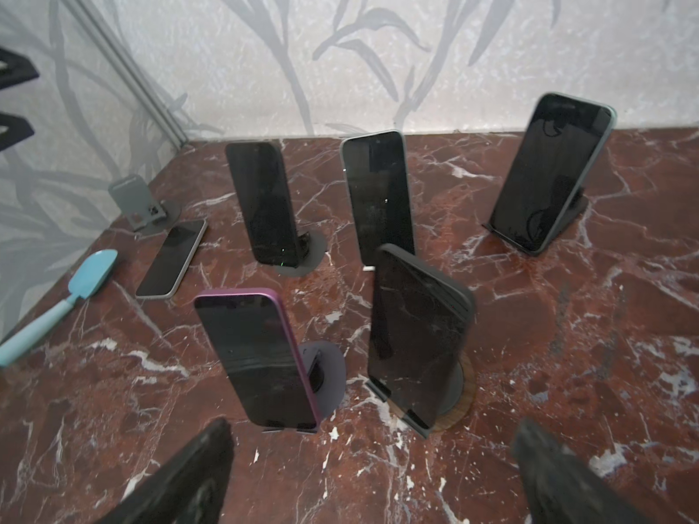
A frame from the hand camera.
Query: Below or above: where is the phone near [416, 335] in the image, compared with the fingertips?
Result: The phone near [416, 335] appears above the fingertips in the image.
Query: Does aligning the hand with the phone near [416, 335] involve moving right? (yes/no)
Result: Yes
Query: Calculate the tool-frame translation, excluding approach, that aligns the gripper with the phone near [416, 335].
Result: Shift 0.034 m to the right and 0.044 m down.
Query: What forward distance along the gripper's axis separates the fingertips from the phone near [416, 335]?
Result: 0.098 m from the fingertips.
